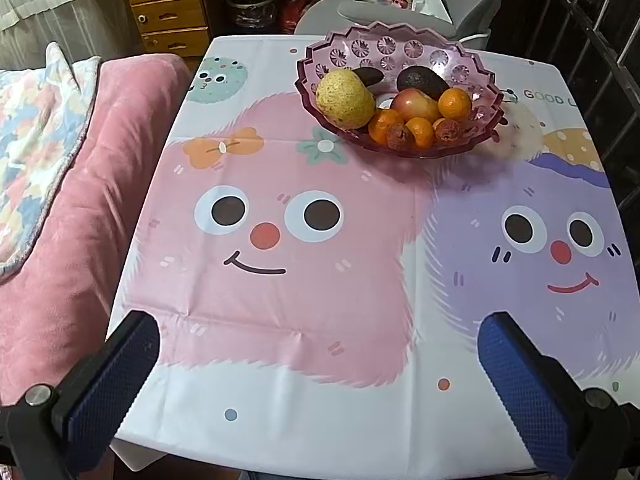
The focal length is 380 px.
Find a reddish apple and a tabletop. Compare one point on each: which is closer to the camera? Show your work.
Reddish apple: pixel (414, 107), depth ≈ 45.3 cm
Tabletop: pixel (378, 432), depth ≈ 32.0 cm
Depths: 32.0 < 45.3
Closer: tabletop
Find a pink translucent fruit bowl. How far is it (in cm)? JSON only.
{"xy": [378, 55], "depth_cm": 55.6}
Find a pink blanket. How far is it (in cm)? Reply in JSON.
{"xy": [67, 252], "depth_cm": 57.7}
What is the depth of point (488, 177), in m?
0.470
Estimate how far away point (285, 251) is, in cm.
42.5
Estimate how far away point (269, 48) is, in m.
0.626
